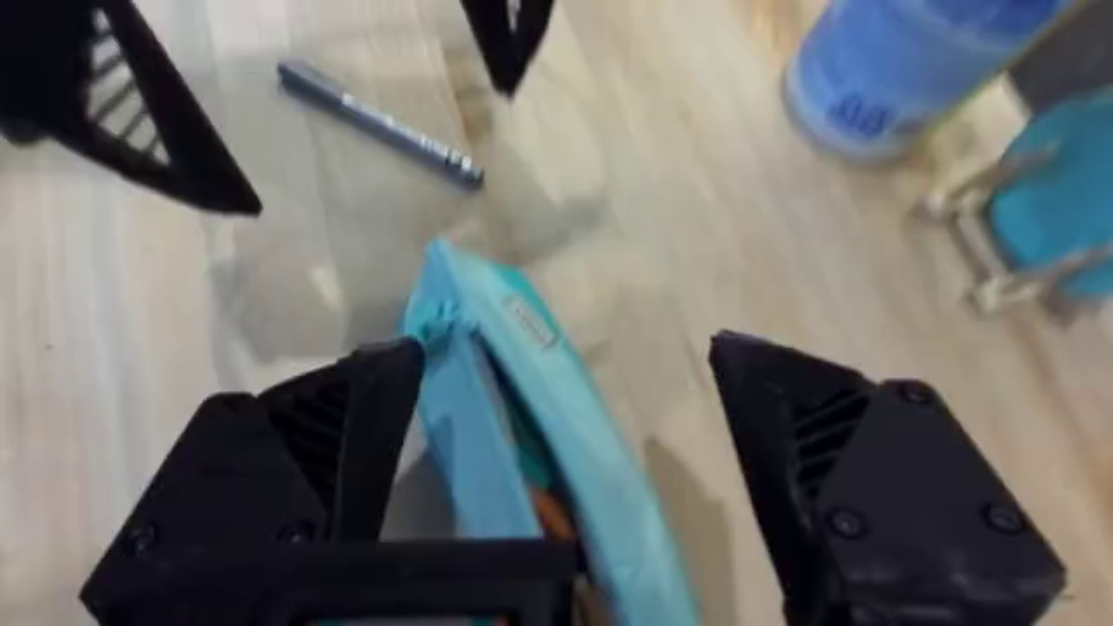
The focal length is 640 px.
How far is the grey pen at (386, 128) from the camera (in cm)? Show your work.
True span ~ 14.8 cm
Endpoints: (277, 66), (482, 184)
Span in pixels = sqrt((482 - 277)**2 + (184 - 66)**2) = 237 px
Distance = focal length * true span / span in pixels = 640 * 14.8 / 237 = 40.0 cm
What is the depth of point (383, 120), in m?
0.391
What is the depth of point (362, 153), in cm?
38.4
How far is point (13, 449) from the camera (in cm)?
30.7
